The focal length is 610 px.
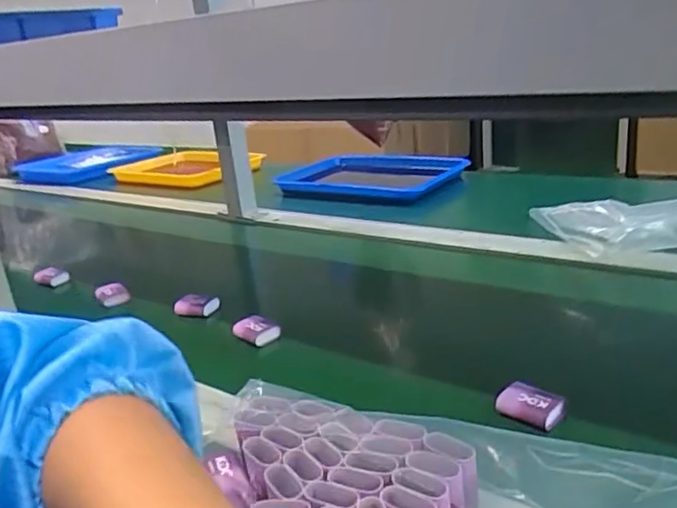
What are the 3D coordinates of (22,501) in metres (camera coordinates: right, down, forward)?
(-0.133, 0.104, 0.256)

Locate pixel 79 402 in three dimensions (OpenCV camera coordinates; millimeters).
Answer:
(-113, 65, 266)

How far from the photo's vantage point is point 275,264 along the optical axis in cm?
95.0

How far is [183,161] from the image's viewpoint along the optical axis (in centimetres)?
161.2

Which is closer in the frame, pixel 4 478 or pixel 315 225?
pixel 4 478

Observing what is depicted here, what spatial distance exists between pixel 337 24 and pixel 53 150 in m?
1.70

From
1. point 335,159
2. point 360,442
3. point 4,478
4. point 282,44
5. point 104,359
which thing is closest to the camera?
point 4,478

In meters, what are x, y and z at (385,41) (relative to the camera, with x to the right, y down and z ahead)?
(0.030, -0.139, 0.397)

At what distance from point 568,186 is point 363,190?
0.36 m

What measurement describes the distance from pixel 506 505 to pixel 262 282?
0.71m

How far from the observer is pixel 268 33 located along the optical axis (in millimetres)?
429

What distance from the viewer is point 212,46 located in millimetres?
461

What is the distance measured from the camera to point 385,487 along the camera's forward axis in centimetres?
35.2

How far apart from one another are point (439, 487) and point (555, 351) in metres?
0.53

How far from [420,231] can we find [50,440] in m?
0.69

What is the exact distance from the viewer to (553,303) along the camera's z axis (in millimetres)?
749

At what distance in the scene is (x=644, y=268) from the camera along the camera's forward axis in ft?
2.26

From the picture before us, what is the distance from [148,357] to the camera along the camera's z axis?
303 mm

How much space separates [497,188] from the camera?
1.17 metres

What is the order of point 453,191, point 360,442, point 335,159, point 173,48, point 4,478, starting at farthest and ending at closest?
point 335,159
point 453,191
point 173,48
point 360,442
point 4,478

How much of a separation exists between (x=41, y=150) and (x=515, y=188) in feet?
4.68

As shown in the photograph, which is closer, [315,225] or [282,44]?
[282,44]

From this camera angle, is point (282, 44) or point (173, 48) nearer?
point (282, 44)
